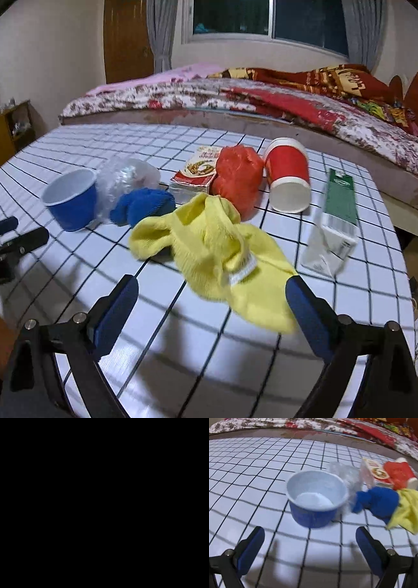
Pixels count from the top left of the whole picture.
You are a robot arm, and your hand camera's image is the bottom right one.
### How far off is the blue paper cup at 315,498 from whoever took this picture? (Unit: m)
roughly 0.202 m

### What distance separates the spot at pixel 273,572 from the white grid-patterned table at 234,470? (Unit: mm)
roughly 253 mm

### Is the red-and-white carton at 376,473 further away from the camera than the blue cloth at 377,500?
yes

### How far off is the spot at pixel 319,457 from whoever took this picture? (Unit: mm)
roughly 326 mm

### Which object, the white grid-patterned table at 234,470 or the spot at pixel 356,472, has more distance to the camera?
the white grid-patterned table at 234,470

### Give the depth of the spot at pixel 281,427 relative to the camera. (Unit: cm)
roughly 44.4 cm

